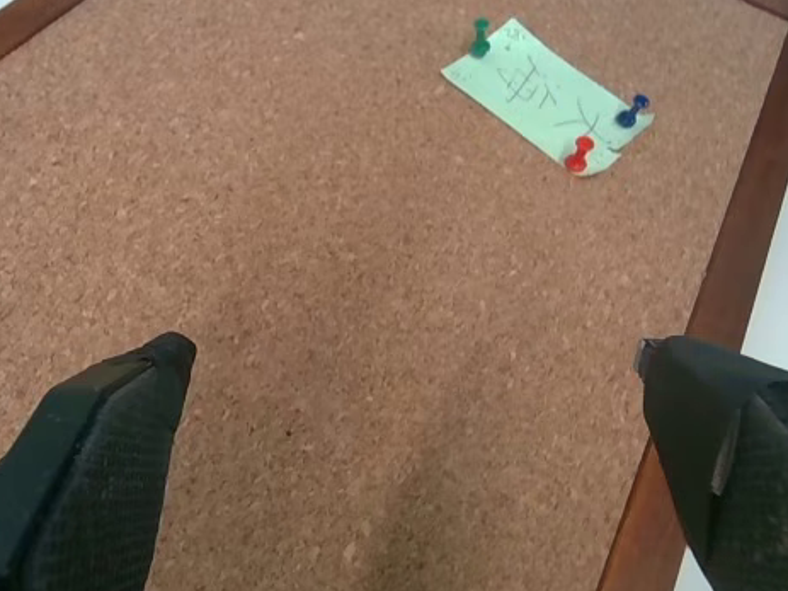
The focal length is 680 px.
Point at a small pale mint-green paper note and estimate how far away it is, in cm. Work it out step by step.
Position in the image: (519, 82)
Edges: (485, 55), (619, 149)
Span in pixels = √((619 − 485)² + (149 − 55)²) = 164 px
Actual span ≈ 6.6 cm
Distance from the camera = focal length × actual span ÷ span in pixels = 680 × 6.6 ÷ 164 = 27.4 cm
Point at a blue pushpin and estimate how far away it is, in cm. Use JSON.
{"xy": [640, 103], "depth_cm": 25.7}
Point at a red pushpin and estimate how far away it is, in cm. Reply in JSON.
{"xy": [576, 162], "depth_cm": 24.8}
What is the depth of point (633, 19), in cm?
30.5
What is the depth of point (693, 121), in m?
0.27
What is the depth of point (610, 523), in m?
0.18
